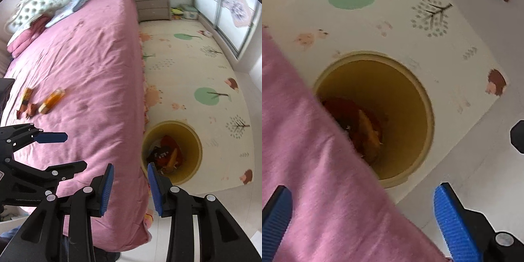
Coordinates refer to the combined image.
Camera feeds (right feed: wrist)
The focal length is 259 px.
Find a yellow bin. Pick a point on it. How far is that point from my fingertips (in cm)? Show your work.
Where the fingertips would meet: pixel (363, 191), depth ≈ 13.1 cm
Yellow bin: pixel (416, 112), depth ≈ 61.3 cm
Forward = object depth − fingertip depth = 61.3 − 13.1 = 48.2 cm
Right of the fingertips ≈ 12.7 cm
Down from the fingertips ≈ -6.2 cm
Straight-line distance = √(forward² + right² + down²) = √(48.2² + 12.7² + (-6.2)²) = 50.2 cm
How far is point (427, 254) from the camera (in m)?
0.259
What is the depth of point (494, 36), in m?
1.071
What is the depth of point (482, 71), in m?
0.982
